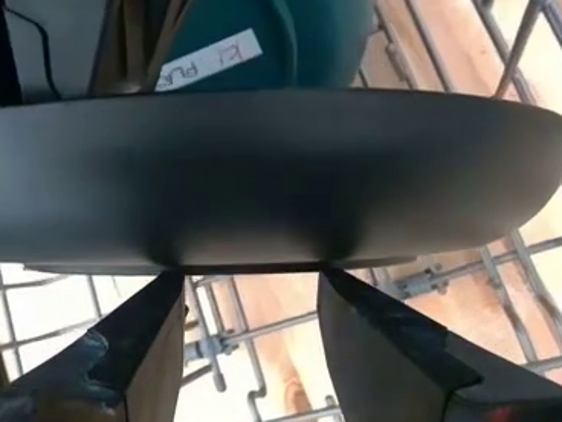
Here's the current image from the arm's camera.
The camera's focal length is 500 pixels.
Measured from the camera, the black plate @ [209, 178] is 3.0 inches away.
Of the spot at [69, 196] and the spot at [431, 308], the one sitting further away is the spot at [431, 308].
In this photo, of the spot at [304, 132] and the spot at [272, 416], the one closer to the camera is the spot at [304, 132].
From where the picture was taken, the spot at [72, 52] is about 2.7 inches away.
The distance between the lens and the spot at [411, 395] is 2.8 inches.
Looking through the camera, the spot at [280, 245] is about 3.4 inches away.
